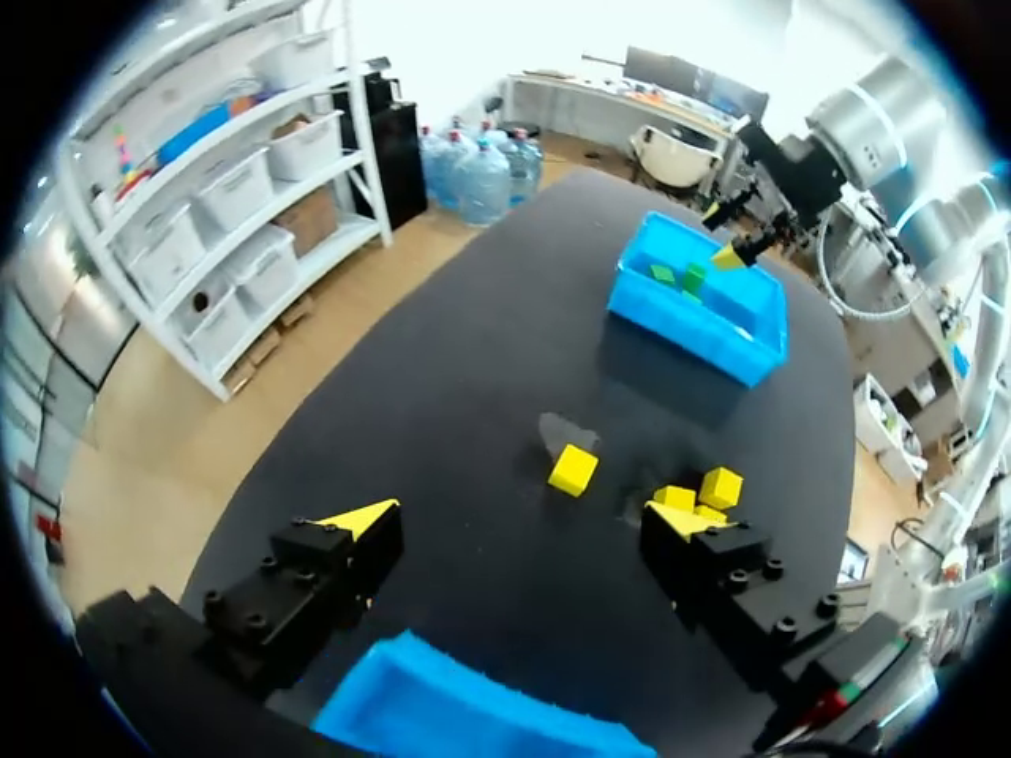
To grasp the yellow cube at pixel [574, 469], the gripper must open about 3cm.
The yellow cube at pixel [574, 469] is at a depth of 27cm.
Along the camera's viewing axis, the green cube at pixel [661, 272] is 39cm out.
